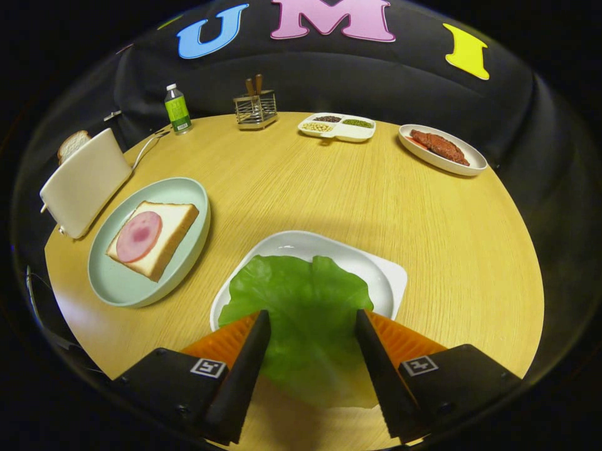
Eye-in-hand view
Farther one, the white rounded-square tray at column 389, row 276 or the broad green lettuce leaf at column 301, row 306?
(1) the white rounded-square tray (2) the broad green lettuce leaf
1

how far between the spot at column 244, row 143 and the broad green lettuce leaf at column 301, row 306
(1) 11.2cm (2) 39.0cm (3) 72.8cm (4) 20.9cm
2

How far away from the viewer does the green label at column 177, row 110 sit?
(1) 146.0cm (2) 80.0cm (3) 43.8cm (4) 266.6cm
3

